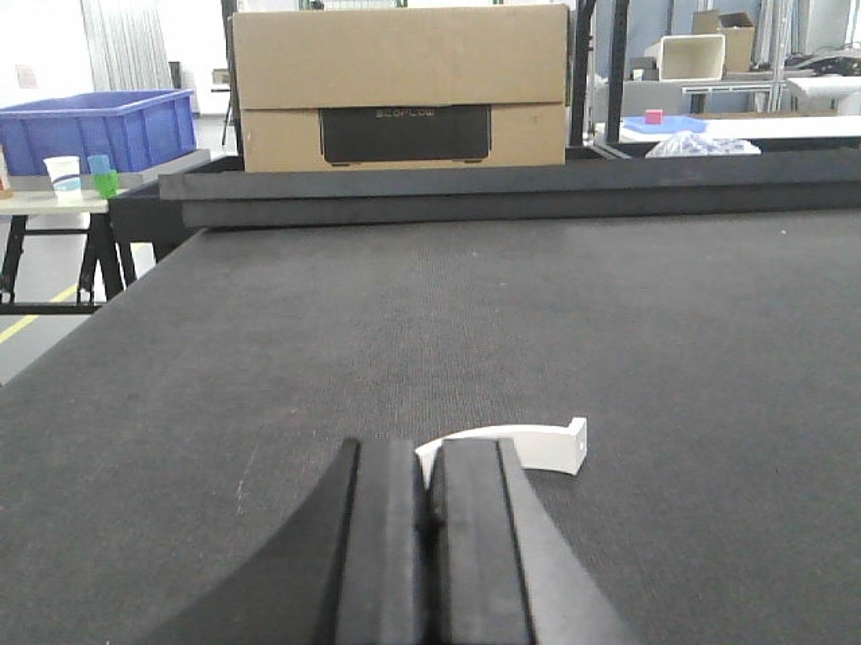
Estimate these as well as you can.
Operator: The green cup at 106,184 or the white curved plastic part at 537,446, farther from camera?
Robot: the green cup
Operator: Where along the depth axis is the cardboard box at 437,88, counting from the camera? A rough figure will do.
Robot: 91 cm
